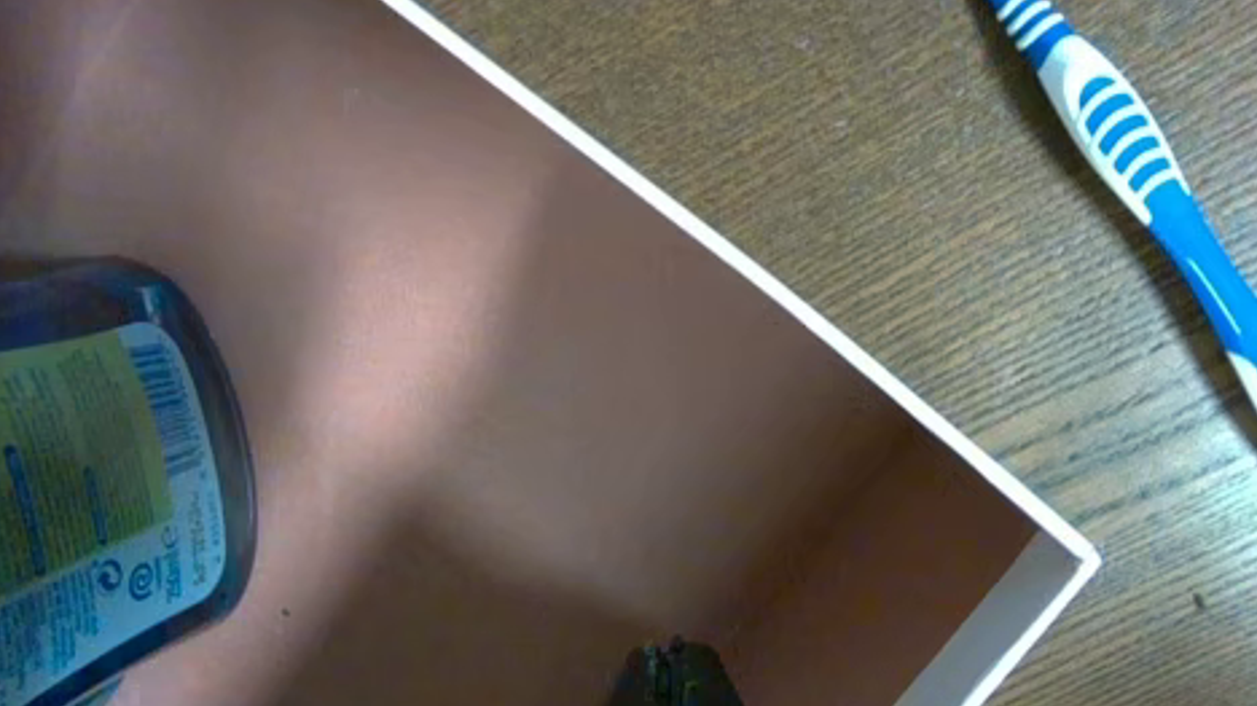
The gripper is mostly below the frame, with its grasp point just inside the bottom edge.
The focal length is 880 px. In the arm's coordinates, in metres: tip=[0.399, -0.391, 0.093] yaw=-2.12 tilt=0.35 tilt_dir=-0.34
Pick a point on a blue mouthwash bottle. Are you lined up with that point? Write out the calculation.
Blue mouthwash bottle: at (36, 468)
Where the gripper would land: (708, 486)
Error right in the picture ≈ -0.104 m
Error up in the picture ≈ 0.014 m
Picture right, in the arm's axes = (cos(yaw), sin(yaw)) = (cos(-2.12), sin(-2.12)) = (-0.522, -0.853)
Picture up, in the arm's axes = (-sin(yaw), cos(yaw)) = (0.853, -0.522)
Move = error right × picture right + error up × picture up = -0.104 × (-0.522, -0.853) + 0.014 × (0.853, -0.522) = (0.066, 0.081) m
Goal = tip + move = (0.399, -0.391) + (0.066, 0.081) = (0.465, -0.310) m
Length of the move = √(0.066² + 0.081²) = 0.104 m
Lined up (within 0.02 m)? 0.104 ≥ 0.02, so no
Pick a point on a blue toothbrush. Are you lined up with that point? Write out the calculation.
Blue toothbrush: at (1110, 122)
Where the gripper would land: (708, 486)
Error right in the picture ≈ 0.074 m
Error up in the picture ≈ 0.076 m
Picture right, in the arm's axes = (cos(yaw), sin(yaw)) = (cos(-2.12), sin(-2.12)) = (-0.522, -0.853)
Picture up, in the arm's axes = (-sin(yaw), cos(yaw)) = (0.853, -0.522)
Move = error right × picture right + error up × picture up = 0.074 × (-0.522, -0.853) + 0.076 × (0.853, -0.522) = (0.026, -0.103) m
Goal = tip + move = (0.399, -0.391) + (0.026, -0.103) = (0.425, -0.494) m
Length of the move = √(0.026² + (-0.103)²) = 0.106 m
Lined up (within 0.02 m)? 0.106 ≥ 0.02, so no
